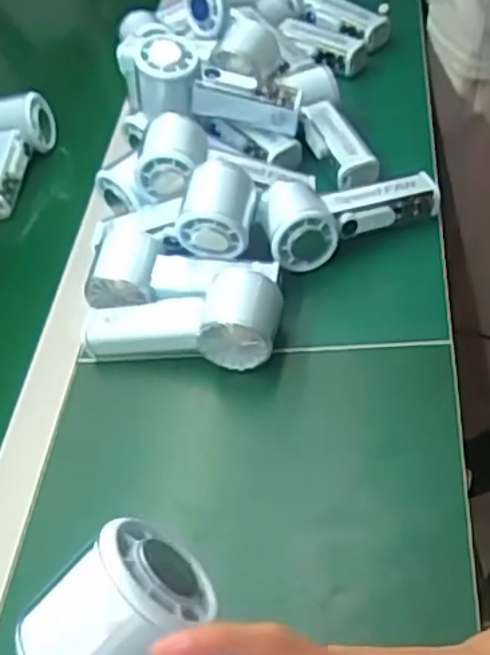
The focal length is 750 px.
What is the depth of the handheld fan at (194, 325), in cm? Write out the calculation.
Edges: (88, 314), (278, 328)
Actual size ≈ 14.7 cm
Apparent size = √((278 - 88)² + (328 - 314)²) = 191 px
Depth = focal length · actual size / apparent size = 750 · 14.7 / 191 = 57.7 cm
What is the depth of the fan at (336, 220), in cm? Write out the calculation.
Edges: (256, 219), (439, 210)
Actual size ≈ 15.6 cm
Apparent size = √((439 - 256)² + (219 - 210)²) = 183 px
Depth = focal length · actual size / apparent size = 750 · 15.6 / 183 = 63.9 cm
